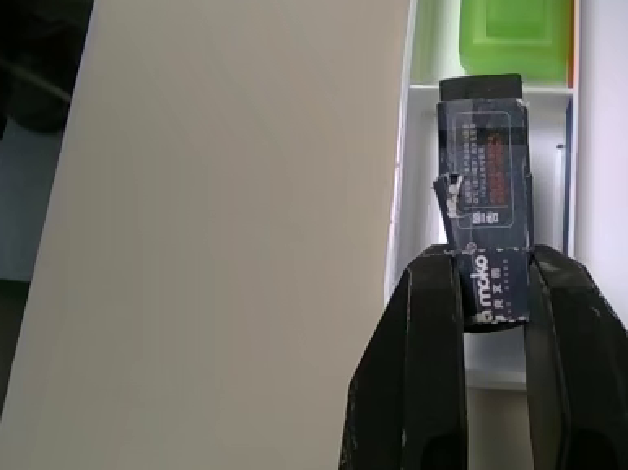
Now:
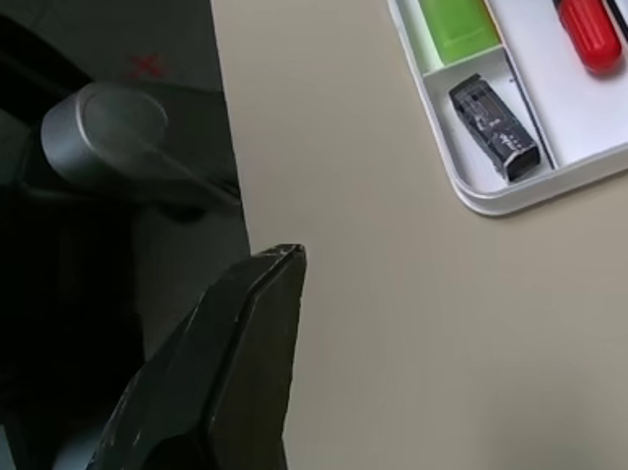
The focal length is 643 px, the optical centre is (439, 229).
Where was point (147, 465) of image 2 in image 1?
on the gripper
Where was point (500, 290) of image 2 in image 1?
out of view
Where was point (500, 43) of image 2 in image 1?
[569, 81]
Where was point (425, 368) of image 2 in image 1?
out of view
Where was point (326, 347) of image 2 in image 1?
out of view
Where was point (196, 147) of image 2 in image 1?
out of view
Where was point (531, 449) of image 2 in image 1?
out of view
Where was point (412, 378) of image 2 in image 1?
out of view
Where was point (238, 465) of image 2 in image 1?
on the gripper
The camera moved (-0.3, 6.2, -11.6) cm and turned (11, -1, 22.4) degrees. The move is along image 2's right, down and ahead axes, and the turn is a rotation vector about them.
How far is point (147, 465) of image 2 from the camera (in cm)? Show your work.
Match in image 1: it moves with the camera, so can't triangulate
Depth by eye ≈ 7.1 cm
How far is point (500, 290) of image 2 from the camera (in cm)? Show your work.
Match in image 1: out of view, so can't triangulate
Depth by eye ≈ 23.9 cm
